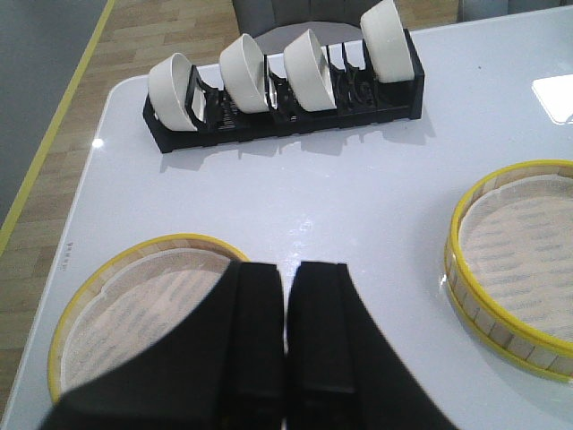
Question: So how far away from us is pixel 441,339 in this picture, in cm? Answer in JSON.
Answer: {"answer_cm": 44.8}

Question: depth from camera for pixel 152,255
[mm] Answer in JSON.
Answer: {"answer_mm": 518}

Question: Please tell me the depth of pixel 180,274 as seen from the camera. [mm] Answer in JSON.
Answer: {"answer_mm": 514}

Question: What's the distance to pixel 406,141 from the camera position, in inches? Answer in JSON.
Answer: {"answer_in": 25.0}

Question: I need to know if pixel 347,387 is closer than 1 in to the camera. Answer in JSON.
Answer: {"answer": false}

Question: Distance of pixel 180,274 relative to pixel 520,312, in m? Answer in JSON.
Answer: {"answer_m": 0.360}

